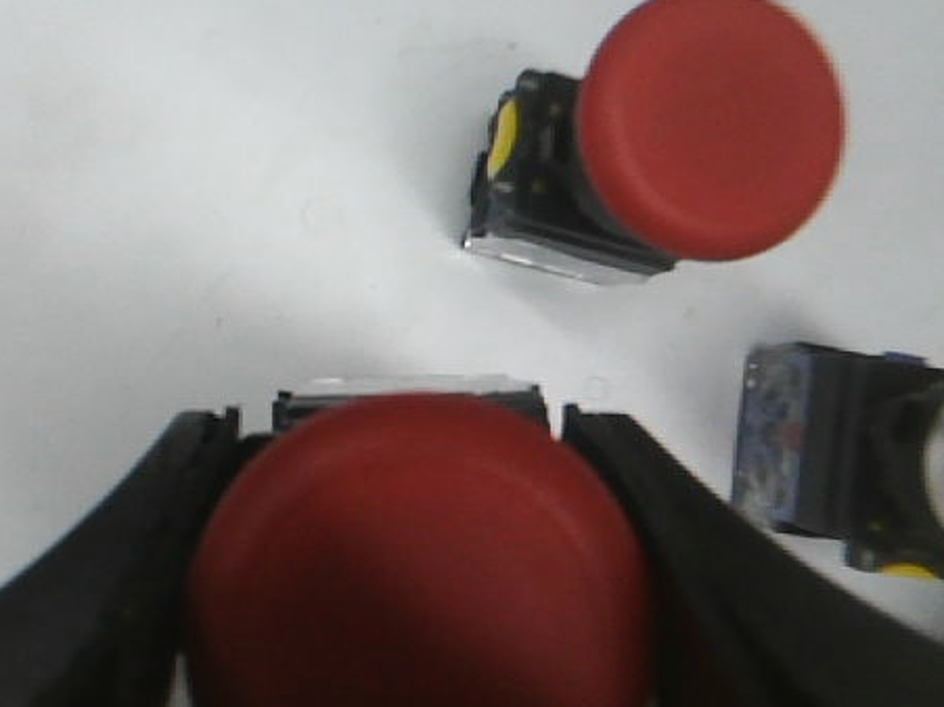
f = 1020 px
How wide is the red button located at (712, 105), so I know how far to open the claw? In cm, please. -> About 3.7 centimetres
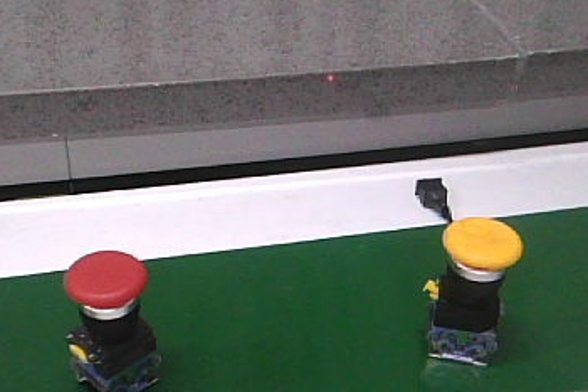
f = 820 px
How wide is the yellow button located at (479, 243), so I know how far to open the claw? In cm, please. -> About 3.7 centimetres
